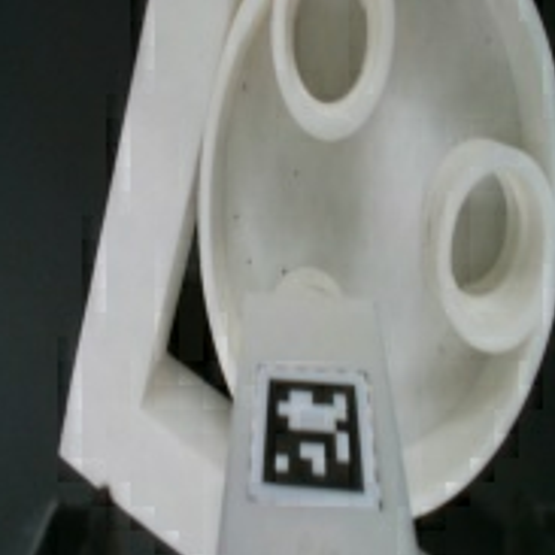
the point at (x=225, y=262) z distance from camera = 6.1 inches
line length the point at (x=219, y=74) to the point at (x=286, y=174) = 1.3 inches
distance from camera to the point at (x=225, y=59) = 5.1 inches
farther target (the point at (x=192, y=441), the point at (x=180, y=353)) = The point at (x=180, y=353)
